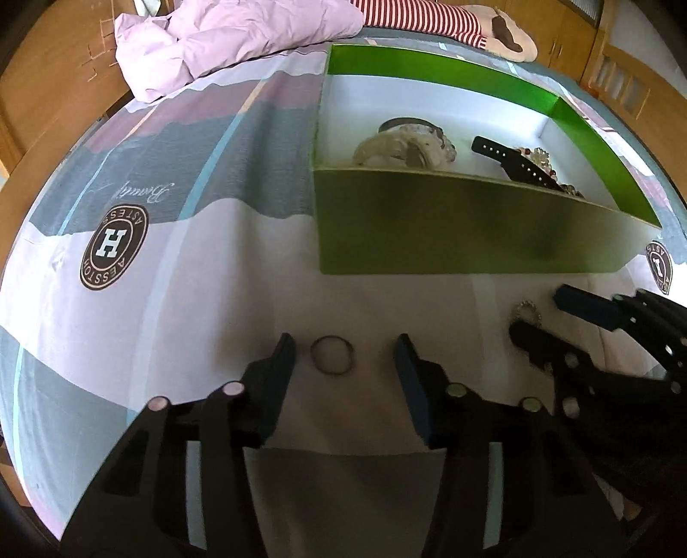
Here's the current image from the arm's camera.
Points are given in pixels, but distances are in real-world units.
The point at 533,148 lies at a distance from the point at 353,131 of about 21.7 cm.
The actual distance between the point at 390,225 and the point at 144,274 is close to 15.7 cm.
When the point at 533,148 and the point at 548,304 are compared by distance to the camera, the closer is the point at 548,304.
